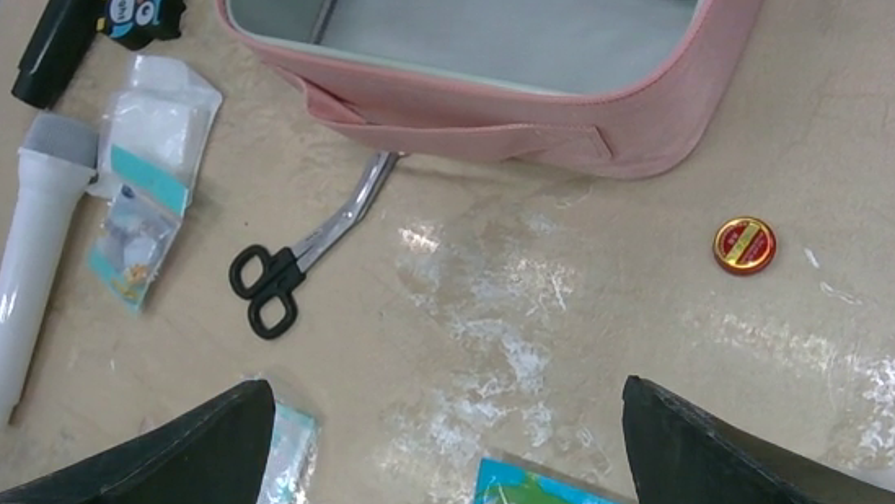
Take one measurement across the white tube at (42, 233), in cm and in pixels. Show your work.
True size ≈ 23.1 cm
Opposite edges: (2, 428), (66, 118)
Apparent size = sqrt((66 - 2)^2 + (428 - 118)^2) = 317 px
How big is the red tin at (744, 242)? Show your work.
True size ≈ 2.6 cm
Opposite edges: (744, 217), (744, 274)
Apparent size = 274 - 217 = 57 px
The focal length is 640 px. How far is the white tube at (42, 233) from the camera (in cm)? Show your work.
Depth = focal length * true size / apparent size = 640 * 23.1 / 317 = 46.6 cm
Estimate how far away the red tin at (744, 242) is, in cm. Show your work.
Depth = focal length * true size / apparent size = 640 * 2.6 / 57 = 29.2 cm
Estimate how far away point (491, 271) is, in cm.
33.9
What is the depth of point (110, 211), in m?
0.44
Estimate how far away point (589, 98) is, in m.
0.24
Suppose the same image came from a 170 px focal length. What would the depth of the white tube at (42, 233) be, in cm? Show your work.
Depth = focal length * true size / apparent size = 170 * 23.1 / 317 = 12.4 cm
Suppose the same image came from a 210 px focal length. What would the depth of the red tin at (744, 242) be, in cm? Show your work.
Depth = focal length * true size / apparent size = 210 * 2.6 / 57 = 9.6 cm
